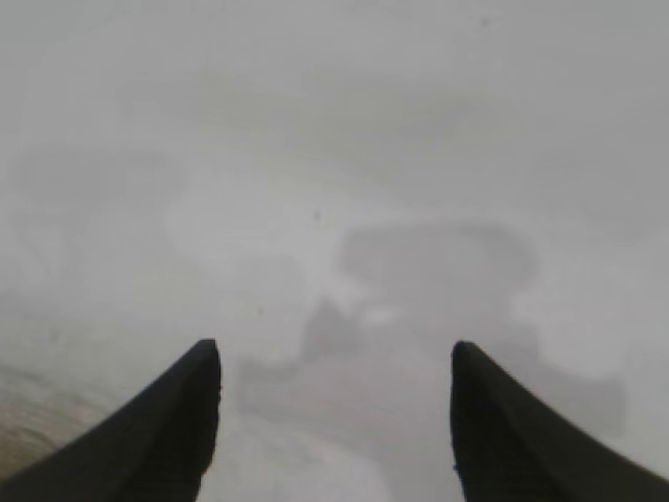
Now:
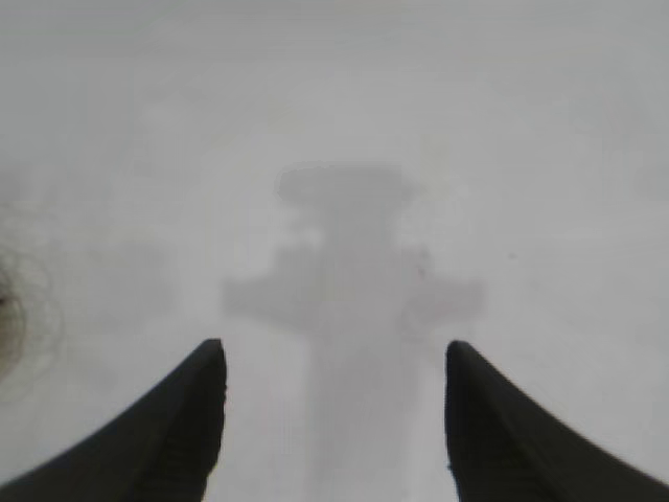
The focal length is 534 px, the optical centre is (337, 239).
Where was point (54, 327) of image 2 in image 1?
out of view
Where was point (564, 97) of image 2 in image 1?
out of view
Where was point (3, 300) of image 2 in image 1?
out of view
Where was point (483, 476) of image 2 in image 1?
on the gripper
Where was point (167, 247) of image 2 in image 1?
out of view
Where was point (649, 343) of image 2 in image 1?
out of view
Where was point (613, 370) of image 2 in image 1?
out of view
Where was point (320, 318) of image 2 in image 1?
out of view
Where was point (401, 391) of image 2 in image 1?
out of view
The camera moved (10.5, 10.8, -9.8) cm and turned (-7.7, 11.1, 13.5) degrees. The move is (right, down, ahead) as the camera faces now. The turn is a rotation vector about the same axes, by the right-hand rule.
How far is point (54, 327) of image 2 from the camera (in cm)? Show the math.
Same point in image 1: out of view, so can't triangulate
Estimated depth: about 37.5 cm
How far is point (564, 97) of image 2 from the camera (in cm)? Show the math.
Same point in image 1: out of view, so can't triangulate
Estimated depth: about 37.1 cm
